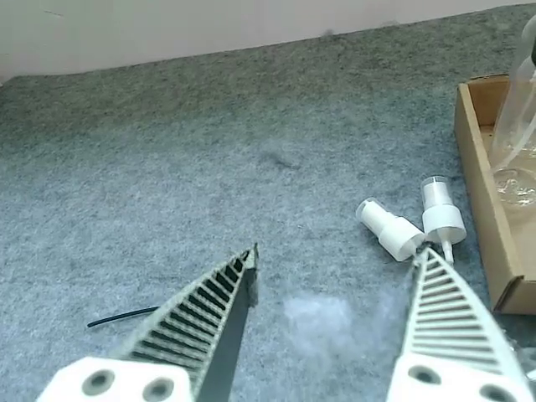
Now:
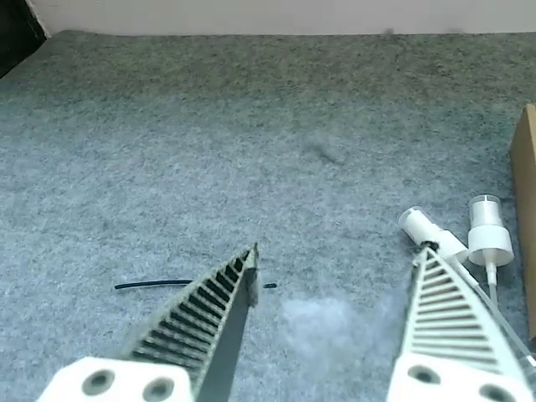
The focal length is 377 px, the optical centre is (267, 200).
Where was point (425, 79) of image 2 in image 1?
[368, 74]
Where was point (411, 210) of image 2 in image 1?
[366, 202]
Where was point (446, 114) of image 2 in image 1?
[391, 104]
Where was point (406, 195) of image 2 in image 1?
[361, 188]
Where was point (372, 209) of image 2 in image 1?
[330, 207]
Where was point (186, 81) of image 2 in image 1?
[139, 109]
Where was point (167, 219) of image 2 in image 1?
[134, 249]
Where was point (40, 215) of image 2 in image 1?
[7, 265]
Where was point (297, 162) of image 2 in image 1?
[255, 172]
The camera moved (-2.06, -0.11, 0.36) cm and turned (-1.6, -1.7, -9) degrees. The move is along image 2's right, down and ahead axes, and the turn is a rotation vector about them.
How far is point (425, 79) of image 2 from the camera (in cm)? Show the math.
Same point in image 1: (368, 74)
Lens distortion: small
Without the rotation = (368, 74) rotated by (1.6, 1.7, 9) degrees = (401, 80)
Parallax in x = 401 - 425 = -24 px
Pixels from centre = 401 - 267 = 134 px
Depth = (focal length * move right - pixels from centre * move ahead) / parallax = (377 * (-2.06) - 134 * 0.36) / (-24) = (-776.62 - 48.24) / (-24) = -824.86 / (-24) = 34.4 cm
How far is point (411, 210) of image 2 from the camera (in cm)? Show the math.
Same point in image 1: (366, 202)
Lens distortion: small
Without the rotation = (366, 202) rotated by (1.6, 1.7, 9) degrees = (377, 208)
Parallax in x = 377 - 411 = -34 px
Pixels from centre = 377 - 267 = 110 px
Depth = (focal length * move right - pixels from centre * move ahead) / parallax = (377 * (-2.06) - 110 * 0.36) / (-34) = (-776.62 - 39.6) / (-34) = -816.22 / (-34) = 24.0 cm
